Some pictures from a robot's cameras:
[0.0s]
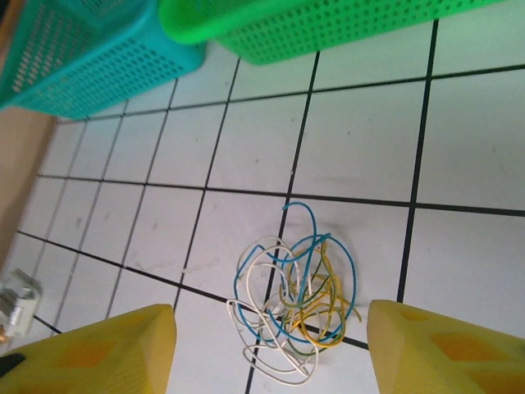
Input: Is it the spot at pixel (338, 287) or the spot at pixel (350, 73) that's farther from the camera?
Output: The spot at pixel (350, 73).
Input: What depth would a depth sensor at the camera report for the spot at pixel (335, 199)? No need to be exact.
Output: About 0.26 meters.
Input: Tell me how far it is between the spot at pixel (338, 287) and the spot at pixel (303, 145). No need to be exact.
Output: About 0.12 meters.
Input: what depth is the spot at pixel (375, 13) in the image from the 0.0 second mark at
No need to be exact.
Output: About 0.24 meters.
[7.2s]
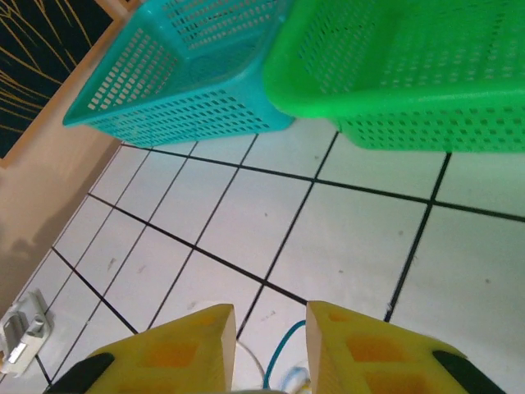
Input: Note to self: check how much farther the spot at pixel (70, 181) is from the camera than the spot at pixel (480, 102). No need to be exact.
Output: About 0.44 meters.
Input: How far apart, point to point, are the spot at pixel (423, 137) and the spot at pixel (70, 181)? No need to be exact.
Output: About 0.59 meters.
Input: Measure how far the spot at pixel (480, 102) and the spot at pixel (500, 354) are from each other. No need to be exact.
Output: About 0.13 meters.
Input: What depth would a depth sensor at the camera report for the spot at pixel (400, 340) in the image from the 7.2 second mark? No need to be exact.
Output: About 0.07 meters.
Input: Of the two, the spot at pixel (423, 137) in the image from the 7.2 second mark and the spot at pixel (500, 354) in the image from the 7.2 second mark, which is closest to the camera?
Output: The spot at pixel (500, 354) in the image from the 7.2 second mark.
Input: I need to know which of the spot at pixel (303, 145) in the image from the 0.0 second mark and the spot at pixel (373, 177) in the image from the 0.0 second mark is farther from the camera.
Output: The spot at pixel (303, 145) in the image from the 0.0 second mark.
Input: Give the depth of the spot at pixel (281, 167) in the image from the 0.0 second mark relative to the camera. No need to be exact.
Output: About 0.29 meters.
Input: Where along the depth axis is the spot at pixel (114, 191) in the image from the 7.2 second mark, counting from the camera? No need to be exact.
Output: About 0.49 meters.
